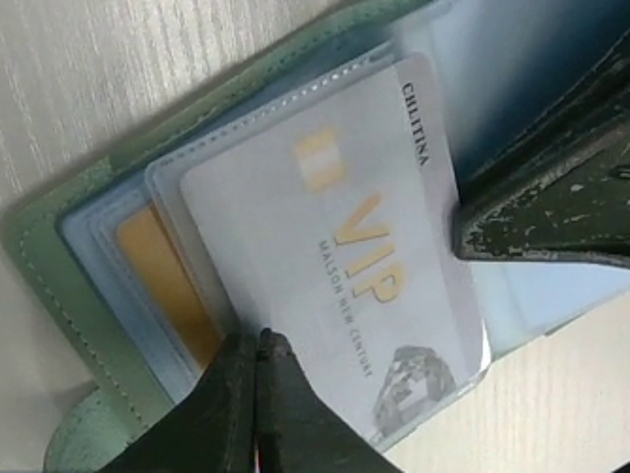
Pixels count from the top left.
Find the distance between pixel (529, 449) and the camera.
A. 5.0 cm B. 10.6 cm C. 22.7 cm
C.
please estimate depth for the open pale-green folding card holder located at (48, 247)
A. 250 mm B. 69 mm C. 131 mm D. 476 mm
C.
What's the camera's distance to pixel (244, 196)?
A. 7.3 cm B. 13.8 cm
B.
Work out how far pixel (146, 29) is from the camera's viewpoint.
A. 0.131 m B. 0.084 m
A.
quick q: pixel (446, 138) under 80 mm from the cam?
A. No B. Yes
A.
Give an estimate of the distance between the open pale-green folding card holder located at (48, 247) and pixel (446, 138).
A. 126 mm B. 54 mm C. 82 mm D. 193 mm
C.
